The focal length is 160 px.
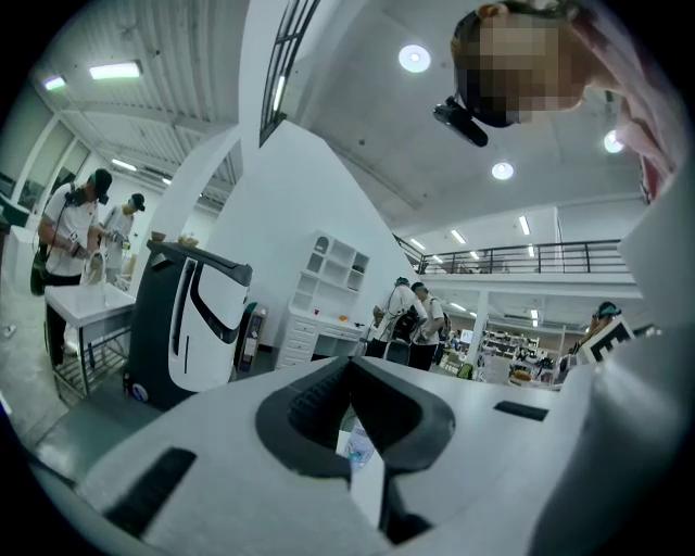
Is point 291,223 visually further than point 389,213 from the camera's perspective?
No

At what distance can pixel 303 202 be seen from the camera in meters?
2.279

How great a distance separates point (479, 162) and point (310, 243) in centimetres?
547.8

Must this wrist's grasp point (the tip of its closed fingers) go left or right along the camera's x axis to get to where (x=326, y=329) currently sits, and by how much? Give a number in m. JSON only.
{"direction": "left", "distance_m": 0.248}

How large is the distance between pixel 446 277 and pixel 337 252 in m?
4.174

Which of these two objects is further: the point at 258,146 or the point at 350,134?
the point at 350,134

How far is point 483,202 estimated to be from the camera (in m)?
4.584

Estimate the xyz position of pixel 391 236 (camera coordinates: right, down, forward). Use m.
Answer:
(0.888, -0.790, 3.109)

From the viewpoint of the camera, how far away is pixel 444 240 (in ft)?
23.190

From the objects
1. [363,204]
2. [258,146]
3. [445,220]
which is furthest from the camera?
[445,220]

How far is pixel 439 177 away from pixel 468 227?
252.4cm

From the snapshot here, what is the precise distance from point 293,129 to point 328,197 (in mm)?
1427

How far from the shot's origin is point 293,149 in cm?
219.9

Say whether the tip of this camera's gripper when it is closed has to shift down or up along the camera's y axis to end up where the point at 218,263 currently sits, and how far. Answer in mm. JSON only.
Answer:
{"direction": "up", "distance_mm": 126}

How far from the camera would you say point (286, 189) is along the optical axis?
2.164 m

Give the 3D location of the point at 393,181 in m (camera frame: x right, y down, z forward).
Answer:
(1.813, -3.629, 5.639)

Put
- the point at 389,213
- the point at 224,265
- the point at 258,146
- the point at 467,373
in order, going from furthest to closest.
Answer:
the point at 389,213 > the point at 467,373 > the point at 258,146 > the point at 224,265

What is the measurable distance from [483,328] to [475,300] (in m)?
1.849

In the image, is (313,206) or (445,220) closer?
(313,206)

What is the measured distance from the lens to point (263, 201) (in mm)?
2027

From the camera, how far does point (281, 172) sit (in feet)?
6.989

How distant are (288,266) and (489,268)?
5.929 meters

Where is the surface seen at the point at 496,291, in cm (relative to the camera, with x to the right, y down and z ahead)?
(399.7, 41.3, 342.7)

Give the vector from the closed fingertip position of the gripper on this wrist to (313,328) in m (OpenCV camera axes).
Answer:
(-0.388, 0.548, 1.692)

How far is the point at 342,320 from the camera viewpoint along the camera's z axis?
2.441 meters

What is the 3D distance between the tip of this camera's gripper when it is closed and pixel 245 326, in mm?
1814

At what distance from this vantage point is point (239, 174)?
6.351ft
